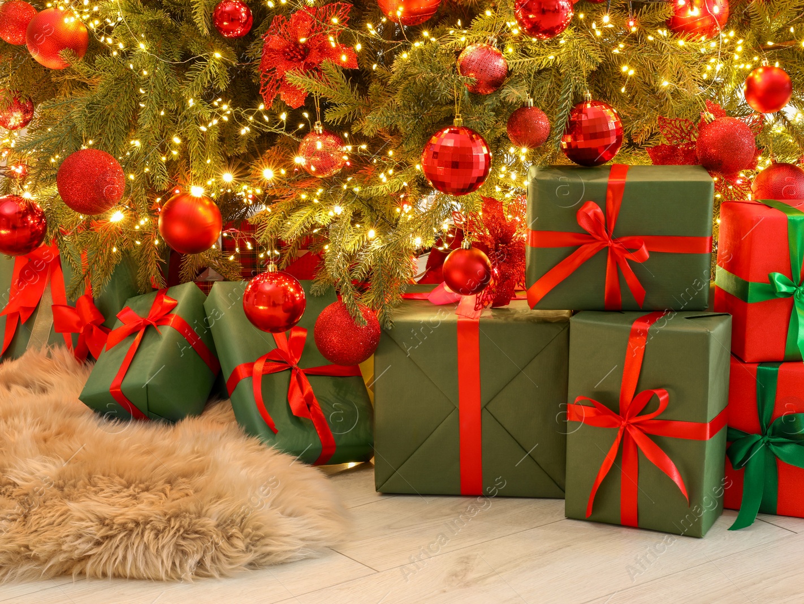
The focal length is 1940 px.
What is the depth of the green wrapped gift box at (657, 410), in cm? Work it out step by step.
Endpoints: (650, 312), (650, 529)
Actual size ≈ 26.8 cm
Apparent size = 529 − 312 = 217 px
Depth = focal length × actual size ÷ apparent size = 1940 × 26.8 ÷ 217 = 239.6 cm
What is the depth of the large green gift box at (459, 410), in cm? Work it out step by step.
Endpoints: (456, 303), (456, 494)
Actual size ≈ 24.6 cm
Apparent size = 494 − 303 = 191 px
Depth = focal length × actual size ÷ apparent size = 1940 × 24.6 ÷ 191 = 249.9 cm
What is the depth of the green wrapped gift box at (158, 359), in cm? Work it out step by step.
Endpoints: (92, 369), (219, 369)
Actual size ≈ 17.3 cm
Apparent size = 219 − 92 = 127 px
Depth = focal length × actual size ÷ apparent size = 1940 × 17.3 ÷ 127 = 264.3 cm
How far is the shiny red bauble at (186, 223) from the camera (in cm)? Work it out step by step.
Endpoints: (158, 223), (222, 223)
Actual size ≈ 8.1 cm
Apparent size = 222 − 158 = 64 px
Depth = focal length × actual size ÷ apparent size = 1940 × 8.1 ÷ 64 = 245.5 cm
